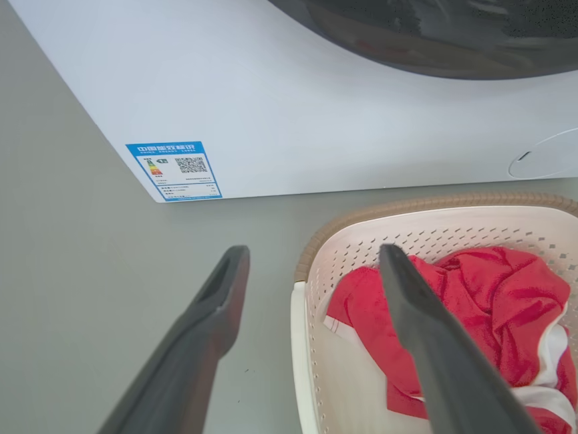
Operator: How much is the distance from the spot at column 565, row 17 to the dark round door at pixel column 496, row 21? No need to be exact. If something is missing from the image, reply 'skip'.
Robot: around 5 cm
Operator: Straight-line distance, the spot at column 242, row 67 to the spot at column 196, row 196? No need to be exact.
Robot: around 21 cm
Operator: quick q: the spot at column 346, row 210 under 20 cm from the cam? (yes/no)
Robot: no
